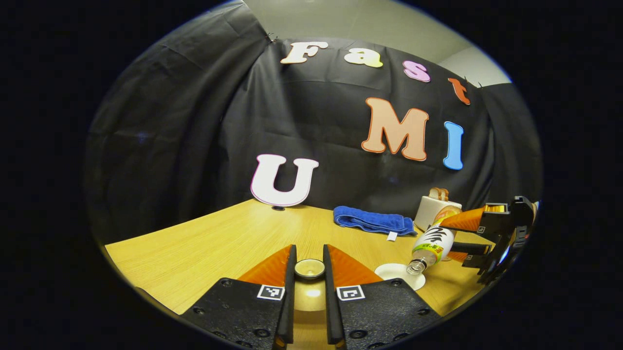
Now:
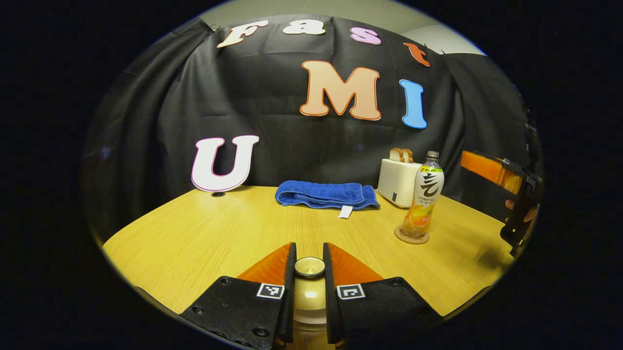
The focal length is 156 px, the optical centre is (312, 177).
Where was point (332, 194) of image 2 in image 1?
[380, 222]
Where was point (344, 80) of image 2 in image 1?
[400, 121]
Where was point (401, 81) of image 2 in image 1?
[446, 123]
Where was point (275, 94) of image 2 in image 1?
[339, 125]
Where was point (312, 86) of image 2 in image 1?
[374, 124]
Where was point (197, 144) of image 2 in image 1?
[259, 157]
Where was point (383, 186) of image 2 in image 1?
[420, 219]
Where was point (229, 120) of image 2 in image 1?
[292, 141]
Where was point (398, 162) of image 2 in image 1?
[436, 199]
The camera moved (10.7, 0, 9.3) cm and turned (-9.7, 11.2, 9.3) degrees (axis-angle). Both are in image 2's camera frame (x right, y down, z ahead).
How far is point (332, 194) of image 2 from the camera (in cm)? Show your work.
In image 1: (380, 222)
Lens distortion: too large to triangulate
Depth by eye ≈ 51.6 cm
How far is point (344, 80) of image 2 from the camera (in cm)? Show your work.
In image 1: (400, 121)
Lens distortion: too large to triangulate
Depth by eye ≈ 56.7 cm
